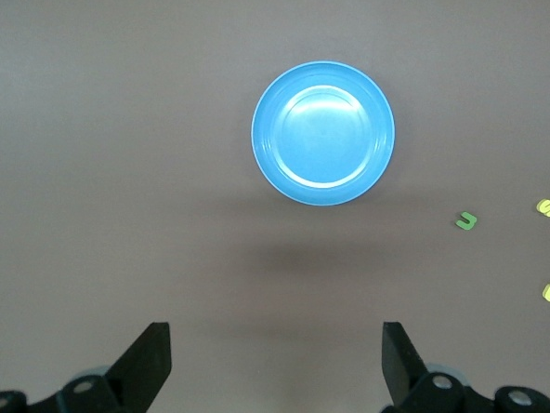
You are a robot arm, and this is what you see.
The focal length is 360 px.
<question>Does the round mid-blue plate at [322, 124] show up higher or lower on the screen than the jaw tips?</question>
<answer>higher</answer>
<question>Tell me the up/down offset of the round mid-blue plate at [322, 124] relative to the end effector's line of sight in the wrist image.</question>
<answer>up 130 millimetres</answer>
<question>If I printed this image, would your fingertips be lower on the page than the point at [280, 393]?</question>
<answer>no</answer>
